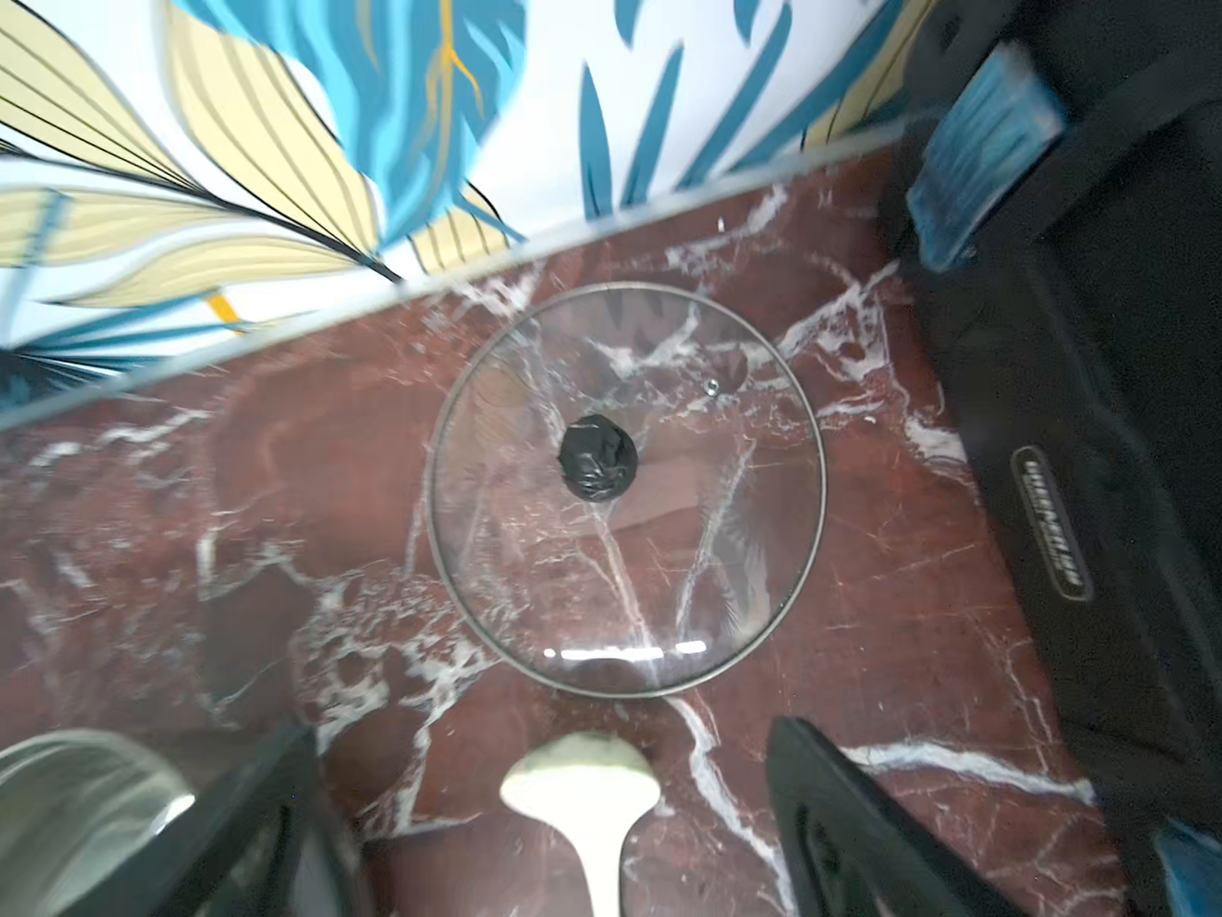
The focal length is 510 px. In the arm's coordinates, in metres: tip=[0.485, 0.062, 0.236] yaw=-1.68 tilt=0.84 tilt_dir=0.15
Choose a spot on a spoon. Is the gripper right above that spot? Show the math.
Spoon: at (581, 785)
Going straight down, the gripper lands at: (639, 679)
Error right in the image ≈ -0.028 m
Error up in the image ≈ -0.044 m
Image right, in the arm's axes = (cos(yaw), sin(yaw)) = (cos(-1.68), sin(-1.68)) = (-0.109, -0.994)
Image up, in the arm's axes = (-sin(yaw), cos(yaw)) = (0.994, -0.109)
Move = error right × image right + error up × image up = -0.028 × (-0.109, -0.994) + (-0.044) × (0.994, -0.109) = (-0.041, 0.033) m
New position = tip + move = (0.485, 0.062) + (-0.041, 0.033) = (0.444, 0.095) m
Length of the move = √((-0.041)² + 0.033²) = 0.053 m
Lined up (within 0.02 m)? 0.053 ≥ 0.02, so no
